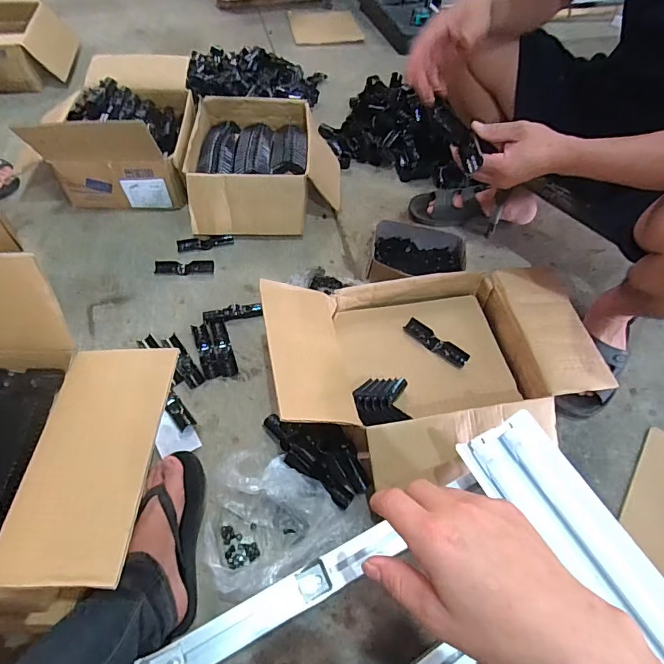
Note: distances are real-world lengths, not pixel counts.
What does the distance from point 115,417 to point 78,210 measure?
813 millimetres

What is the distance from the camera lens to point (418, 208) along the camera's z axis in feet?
3.77

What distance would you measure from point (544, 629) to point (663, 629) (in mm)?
387

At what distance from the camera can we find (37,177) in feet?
3.73

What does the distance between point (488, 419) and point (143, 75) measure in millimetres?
1228

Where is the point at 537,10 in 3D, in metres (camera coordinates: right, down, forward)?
(0.369, -0.577, 0.789)

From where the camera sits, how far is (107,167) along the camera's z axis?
992mm

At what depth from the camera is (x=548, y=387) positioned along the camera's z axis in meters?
0.73

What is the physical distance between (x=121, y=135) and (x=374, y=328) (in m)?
0.69

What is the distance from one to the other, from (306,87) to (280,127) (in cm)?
33.6

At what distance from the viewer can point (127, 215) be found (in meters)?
1.11

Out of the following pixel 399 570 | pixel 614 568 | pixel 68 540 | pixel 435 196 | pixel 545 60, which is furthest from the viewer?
pixel 435 196

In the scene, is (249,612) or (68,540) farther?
(249,612)

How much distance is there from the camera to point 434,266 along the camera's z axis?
100.4 centimetres

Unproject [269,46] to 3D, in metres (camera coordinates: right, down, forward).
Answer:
(-0.238, -1.091, 1.680)

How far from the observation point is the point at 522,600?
0.746 feet

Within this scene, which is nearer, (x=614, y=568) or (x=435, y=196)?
(x=614, y=568)

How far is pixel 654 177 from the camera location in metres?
0.60

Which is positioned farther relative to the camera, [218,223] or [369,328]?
[218,223]

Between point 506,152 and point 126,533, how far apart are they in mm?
661

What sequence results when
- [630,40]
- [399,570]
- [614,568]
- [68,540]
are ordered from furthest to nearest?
1. [630,40]
2. [614,568]
3. [68,540]
4. [399,570]

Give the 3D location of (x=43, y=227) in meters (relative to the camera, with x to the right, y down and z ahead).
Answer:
(-0.690, -0.249, 1.051)

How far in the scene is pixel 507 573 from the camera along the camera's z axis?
236 millimetres
